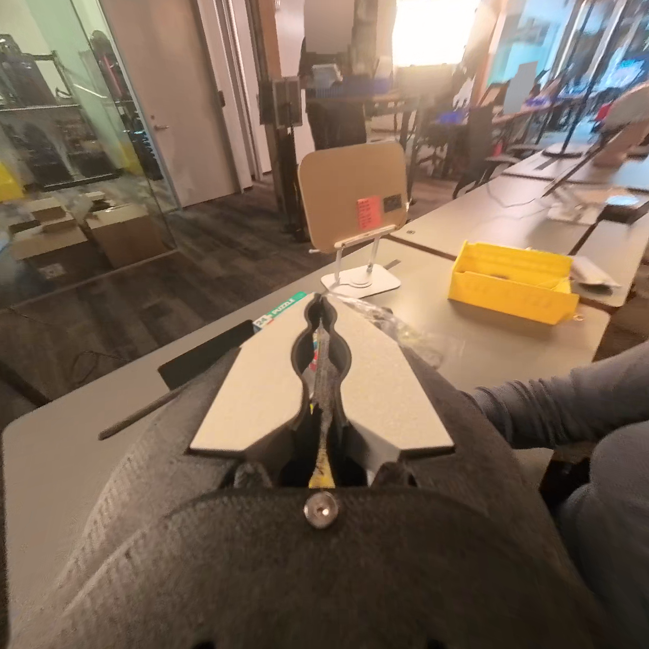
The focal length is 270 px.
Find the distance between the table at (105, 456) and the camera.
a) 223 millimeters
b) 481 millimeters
b)

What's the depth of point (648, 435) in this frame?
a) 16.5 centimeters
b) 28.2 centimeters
b)

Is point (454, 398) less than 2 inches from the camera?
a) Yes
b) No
b)

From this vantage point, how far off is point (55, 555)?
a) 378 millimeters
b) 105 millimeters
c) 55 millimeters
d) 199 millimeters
a)

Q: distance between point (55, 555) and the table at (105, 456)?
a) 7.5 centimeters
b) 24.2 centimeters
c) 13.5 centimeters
c)

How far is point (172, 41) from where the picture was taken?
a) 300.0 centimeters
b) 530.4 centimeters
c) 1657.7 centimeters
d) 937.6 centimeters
a)

